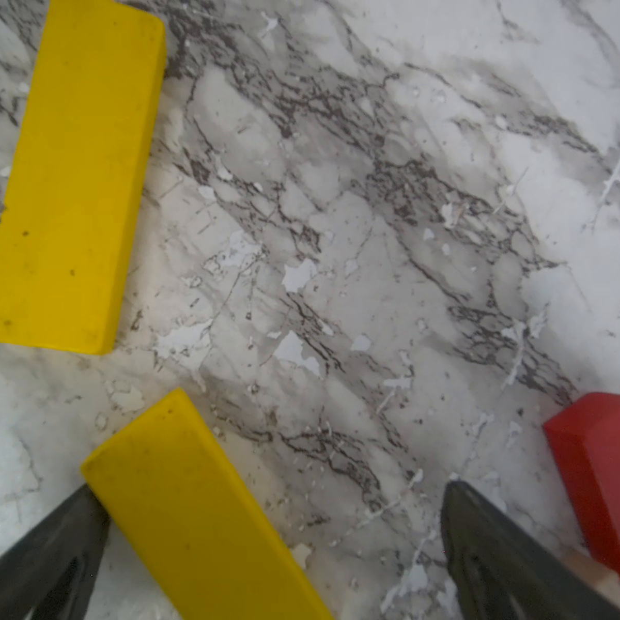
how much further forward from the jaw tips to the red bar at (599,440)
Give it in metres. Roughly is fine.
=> 0.03 meters
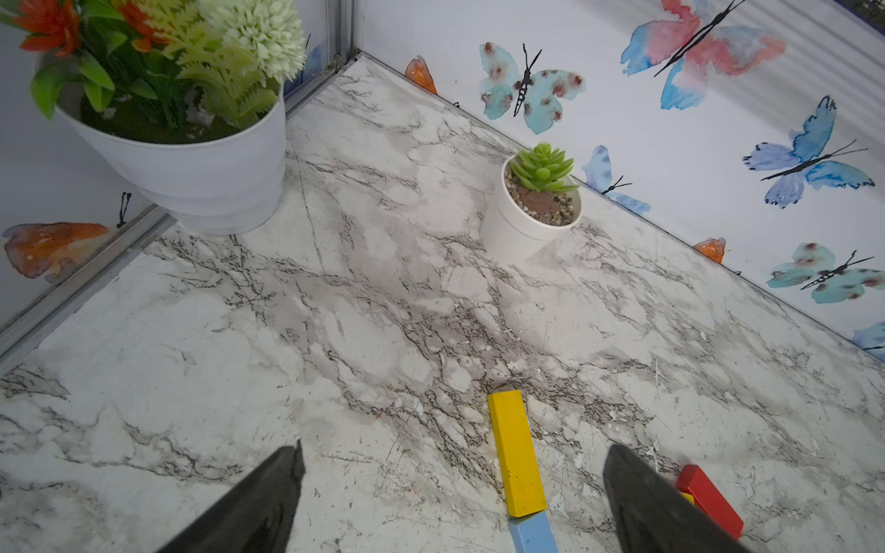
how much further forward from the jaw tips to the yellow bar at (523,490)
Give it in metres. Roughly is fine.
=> 0.09 meters
